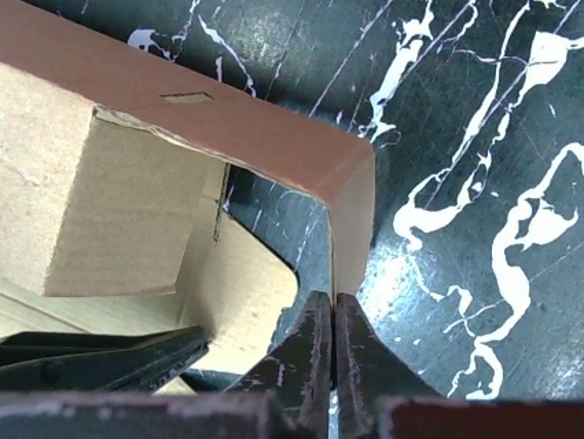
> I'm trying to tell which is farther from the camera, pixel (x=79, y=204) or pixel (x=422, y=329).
Pixel (x=422, y=329)
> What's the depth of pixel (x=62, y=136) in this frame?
13.0 centimetres
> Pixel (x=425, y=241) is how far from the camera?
21.4 centimetres
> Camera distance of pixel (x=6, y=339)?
22.1 centimetres
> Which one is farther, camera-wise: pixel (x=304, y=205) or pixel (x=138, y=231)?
Pixel (x=304, y=205)
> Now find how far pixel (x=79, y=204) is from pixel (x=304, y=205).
10.4 centimetres
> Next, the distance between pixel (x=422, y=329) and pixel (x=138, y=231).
12.4 centimetres
